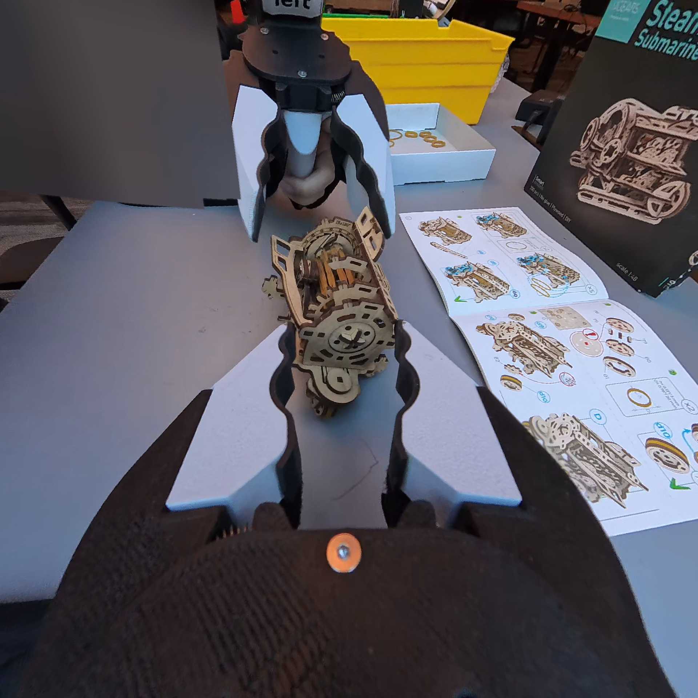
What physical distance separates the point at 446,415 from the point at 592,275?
266mm

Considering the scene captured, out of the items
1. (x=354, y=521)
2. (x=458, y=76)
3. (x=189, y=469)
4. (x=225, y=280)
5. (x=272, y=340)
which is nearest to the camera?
(x=189, y=469)

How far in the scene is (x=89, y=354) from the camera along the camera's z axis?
0.660 feet

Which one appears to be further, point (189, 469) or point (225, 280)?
point (225, 280)

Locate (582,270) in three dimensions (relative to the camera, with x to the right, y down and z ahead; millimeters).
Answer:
(206, -69, 258)

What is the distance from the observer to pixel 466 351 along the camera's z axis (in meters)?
0.212

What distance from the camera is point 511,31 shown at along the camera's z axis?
3095 millimetres

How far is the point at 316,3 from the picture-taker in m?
0.191

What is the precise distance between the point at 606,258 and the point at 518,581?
339mm

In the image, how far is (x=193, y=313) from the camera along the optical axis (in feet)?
0.744

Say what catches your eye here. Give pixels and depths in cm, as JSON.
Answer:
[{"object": "dark kit box", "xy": [619, 158], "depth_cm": 25.2}]

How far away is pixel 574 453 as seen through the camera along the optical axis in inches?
6.63

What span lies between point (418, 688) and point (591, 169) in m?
0.389

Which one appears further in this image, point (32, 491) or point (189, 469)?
point (32, 491)

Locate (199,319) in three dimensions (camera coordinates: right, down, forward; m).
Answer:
(-0.114, -0.023, 0.223)

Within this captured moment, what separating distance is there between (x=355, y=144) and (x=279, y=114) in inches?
1.99

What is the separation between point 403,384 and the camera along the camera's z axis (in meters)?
0.109

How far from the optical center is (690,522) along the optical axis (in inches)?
5.88
